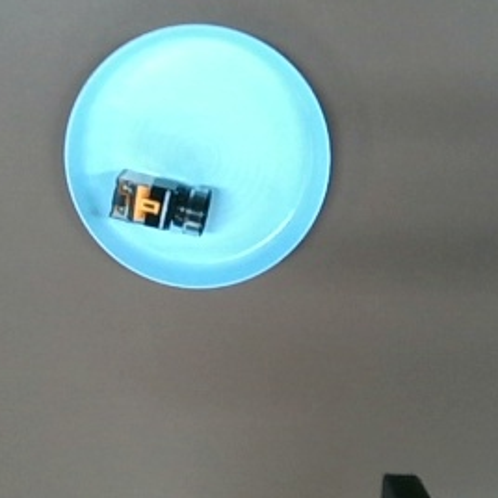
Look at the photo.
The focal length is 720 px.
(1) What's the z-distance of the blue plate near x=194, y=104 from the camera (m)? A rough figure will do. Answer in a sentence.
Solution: The depth of the blue plate near x=194, y=104 is 0.51 meters.
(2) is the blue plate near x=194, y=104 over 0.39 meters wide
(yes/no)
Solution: no
